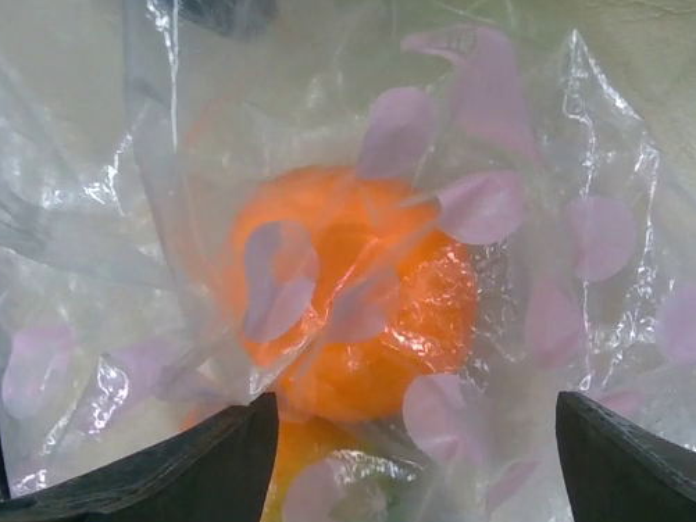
Of the two, pixel 97,453 and pixel 396,264, the one nearest the camera is pixel 396,264.
The distance of pixel 396,404 from pixel 396,264 is about 4 cm.
From the viewpoint of this photo, pixel 166,120 is 26 cm away.
